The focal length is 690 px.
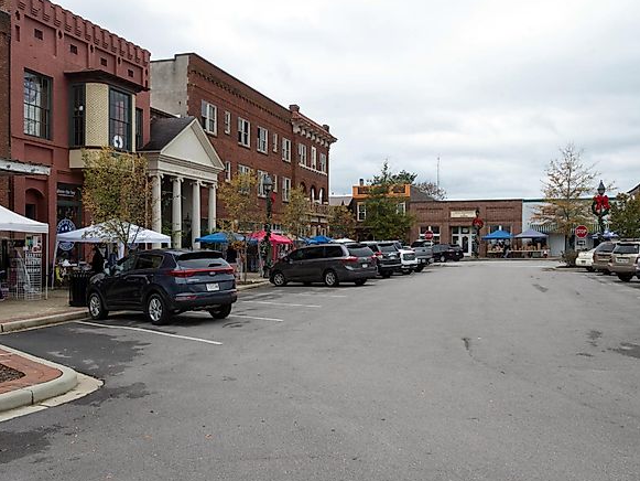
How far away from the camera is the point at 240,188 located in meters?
29.1

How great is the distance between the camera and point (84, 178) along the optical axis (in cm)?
2344

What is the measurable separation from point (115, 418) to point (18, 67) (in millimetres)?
17826

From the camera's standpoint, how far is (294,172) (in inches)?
1876

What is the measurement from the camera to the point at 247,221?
28940mm

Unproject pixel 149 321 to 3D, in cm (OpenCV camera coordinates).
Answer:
(-366, 173, 1467)

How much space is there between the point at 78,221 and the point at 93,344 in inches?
536

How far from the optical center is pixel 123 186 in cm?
1932

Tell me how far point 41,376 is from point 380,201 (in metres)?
50.2

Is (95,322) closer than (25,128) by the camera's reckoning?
Yes

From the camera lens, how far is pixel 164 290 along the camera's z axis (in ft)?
46.2

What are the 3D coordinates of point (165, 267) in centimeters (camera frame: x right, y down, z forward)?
(-322, 56, 1430)

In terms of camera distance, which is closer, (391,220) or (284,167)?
(284,167)

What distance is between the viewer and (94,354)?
10.7 metres

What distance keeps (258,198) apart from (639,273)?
21.4m

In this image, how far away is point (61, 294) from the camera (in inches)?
815

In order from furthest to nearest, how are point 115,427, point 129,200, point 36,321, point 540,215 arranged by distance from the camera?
point 540,215
point 129,200
point 36,321
point 115,427

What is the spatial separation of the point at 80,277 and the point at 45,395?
9604 mm

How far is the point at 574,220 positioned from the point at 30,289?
38.3m

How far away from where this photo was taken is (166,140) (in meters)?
27.1

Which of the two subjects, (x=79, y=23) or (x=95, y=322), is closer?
(x=95, y=322)

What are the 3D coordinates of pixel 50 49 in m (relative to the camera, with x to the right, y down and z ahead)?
(-9.03, -6.39, 22.85)

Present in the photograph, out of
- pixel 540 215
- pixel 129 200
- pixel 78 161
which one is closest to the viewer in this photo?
pixel 129 200
